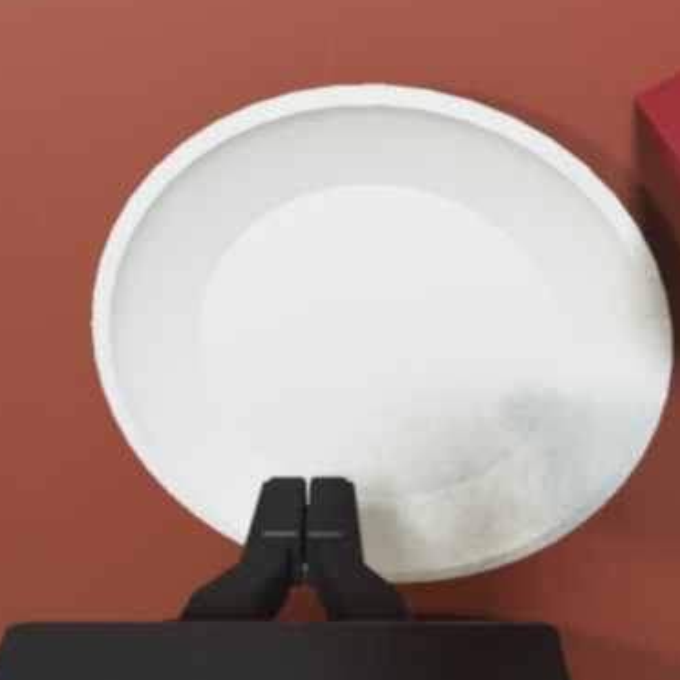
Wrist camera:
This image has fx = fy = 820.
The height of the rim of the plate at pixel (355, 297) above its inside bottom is 10 millimeters.
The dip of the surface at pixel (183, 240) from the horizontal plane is 20°.
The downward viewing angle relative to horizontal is 59°.
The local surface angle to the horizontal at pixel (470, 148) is 23°.
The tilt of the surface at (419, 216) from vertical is 90°.
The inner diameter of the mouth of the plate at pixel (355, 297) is 149 millimeters.
